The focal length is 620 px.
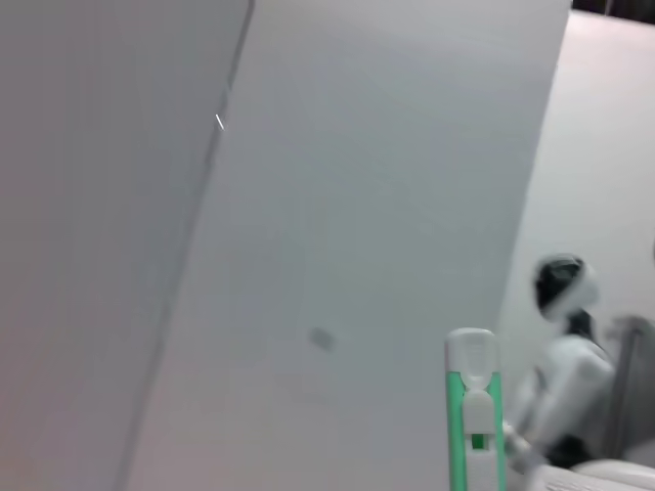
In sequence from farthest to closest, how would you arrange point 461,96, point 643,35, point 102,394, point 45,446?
1. point 643,35
2. point 461,96
3. point 102,394
4. point 45,446

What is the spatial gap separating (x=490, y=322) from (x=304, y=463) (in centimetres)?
28.3

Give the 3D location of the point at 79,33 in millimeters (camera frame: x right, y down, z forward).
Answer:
(-197, -176, 515)

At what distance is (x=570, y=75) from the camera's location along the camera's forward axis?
2512mm

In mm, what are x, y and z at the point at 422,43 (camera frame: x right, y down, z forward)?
(129, -262, 800)

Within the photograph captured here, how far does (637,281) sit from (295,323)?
6.585 ft

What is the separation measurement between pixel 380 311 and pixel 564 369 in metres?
1.22

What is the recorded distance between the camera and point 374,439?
754 mm

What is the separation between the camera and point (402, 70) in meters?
0.80

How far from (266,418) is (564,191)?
2.03 metres

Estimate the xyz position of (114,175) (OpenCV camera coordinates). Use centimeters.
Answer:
(-20.2, -7.2, 61.2)

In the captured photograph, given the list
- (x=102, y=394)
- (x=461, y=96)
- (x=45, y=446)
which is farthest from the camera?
(x=461, y=96)

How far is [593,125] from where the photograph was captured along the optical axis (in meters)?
2.48

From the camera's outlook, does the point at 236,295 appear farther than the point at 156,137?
Yes

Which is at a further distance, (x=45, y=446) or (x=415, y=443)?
(x=415, y=443)

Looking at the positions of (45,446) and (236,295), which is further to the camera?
(236,295)

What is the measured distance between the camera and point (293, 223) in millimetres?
801

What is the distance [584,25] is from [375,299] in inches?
87.56

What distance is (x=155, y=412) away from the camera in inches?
31.45

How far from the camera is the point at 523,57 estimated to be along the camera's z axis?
2.575 feet

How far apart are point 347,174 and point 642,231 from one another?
78.74 inches

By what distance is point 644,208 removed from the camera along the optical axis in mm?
2417

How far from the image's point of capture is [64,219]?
21.89 inches
